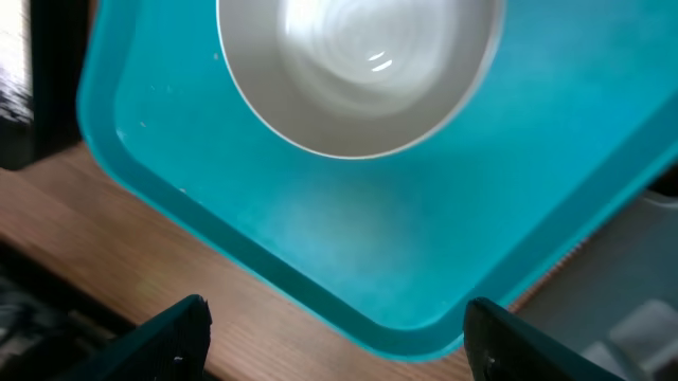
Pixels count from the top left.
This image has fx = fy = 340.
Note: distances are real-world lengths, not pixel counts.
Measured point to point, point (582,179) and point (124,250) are 0.34 metres apart.
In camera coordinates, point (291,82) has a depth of 0.19 metres.
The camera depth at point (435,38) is 0.18 metres.
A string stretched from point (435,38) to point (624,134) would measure 0.11 metres.
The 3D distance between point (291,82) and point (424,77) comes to 0.07 metres.
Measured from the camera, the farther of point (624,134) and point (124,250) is point (124,250).
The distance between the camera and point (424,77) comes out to 0.19 metres.
